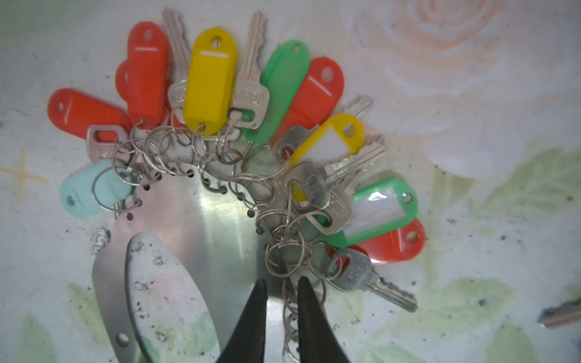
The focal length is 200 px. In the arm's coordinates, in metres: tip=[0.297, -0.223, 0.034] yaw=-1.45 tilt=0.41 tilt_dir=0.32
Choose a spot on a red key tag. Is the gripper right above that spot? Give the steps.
Red key tag: at (77, 111)
Where the gripper would land: (283, 273)
Offset right in the image ≈ -0.113 m
Offset up in the image ≈ 0.082 m
Image right, in the arm's axes = (cos(yaw), sin(yaw)) = (cos(-1.45), sin(-1.45)) = (0.121, -0.993)
Image up, in the arm's axes = (-sin(yaw), cos(yaw)) = (0.993, 0.121)
Move = offset right × image right + offset up × image up = -0.113 × (0.121, -0.993) + 0.082 × (0.993, 0.121) = (0.068, 0.122) m
Goal = tip + move = (0.297, -0.223) + (0.068, 0.122) = (0.365, -0.101) m
Length of the move = √(0.068² + 0.122²) = 0.140 m
Lined up (within 0.02 m)? 0.140 ≥ 0.02, so no
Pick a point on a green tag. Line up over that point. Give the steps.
Green tag: at (289, 62)
Where the gripper would land: (283, 273)
Offset right in the image ≈ 0.003 m
Offset up in the image ≈ 0.100 m
Image right, in the arm's axes = (cos(yaw), sin(yaw)) = (cos(-1.45), sin(-1.45)) = (0.121, -0.993)
Image up, in the arm's axes = (-sin(yaw), cos(yaw)) = (0.993, 0.121)
Move = offset right × image right + offset up × image up = 0.003 × (0.121, -0.993) + 0.100 × (0.993, 0.121) = (0.100, 0.009) m
Goal = tip + move = (0.297, -0.223) + (0.100, 0.009) = (0.397, -0.214) m
Length of the move = √(0.100² + 0.009²) = 0.100 m
Lined up already (within 0.02 m)? 0.100 ≥ 0.02, so no
